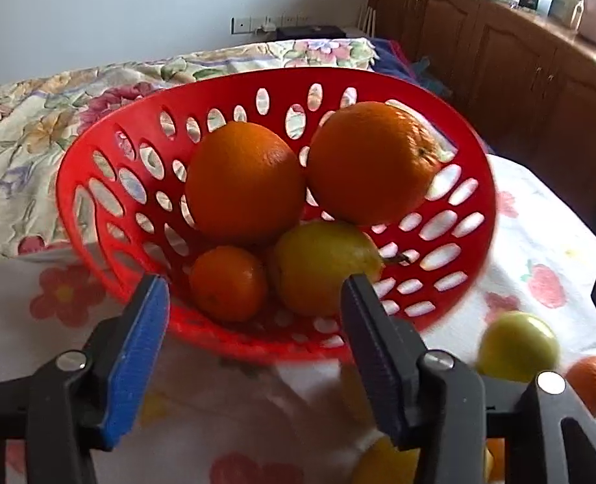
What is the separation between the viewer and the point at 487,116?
1.410m

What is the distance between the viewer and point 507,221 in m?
0.334

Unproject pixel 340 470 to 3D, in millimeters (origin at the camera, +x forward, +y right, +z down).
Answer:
(190, 26, 124)

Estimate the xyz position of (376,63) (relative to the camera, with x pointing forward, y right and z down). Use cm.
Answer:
(111.4, 25.0, -53.3)

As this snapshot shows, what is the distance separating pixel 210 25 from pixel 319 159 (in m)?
1.771

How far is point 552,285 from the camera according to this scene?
0.288 m

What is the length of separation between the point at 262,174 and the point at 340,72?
11.7 cm

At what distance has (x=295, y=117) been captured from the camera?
0.303 m

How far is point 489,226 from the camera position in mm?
194

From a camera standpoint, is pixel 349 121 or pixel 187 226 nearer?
pixel 349 121

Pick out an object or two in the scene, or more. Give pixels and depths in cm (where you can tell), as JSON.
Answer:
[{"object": "red perforated basket", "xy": [104, 199]}, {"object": "yellow pear", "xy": [321, 267], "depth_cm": 21.2}]

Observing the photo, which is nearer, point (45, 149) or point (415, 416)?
point (415, 416)

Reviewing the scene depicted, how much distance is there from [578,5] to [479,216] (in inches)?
59.60

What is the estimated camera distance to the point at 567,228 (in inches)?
13.25

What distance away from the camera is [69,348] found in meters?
0.210

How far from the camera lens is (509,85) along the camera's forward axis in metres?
1.254

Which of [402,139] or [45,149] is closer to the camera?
[402,139]

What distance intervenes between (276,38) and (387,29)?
1.885 feet
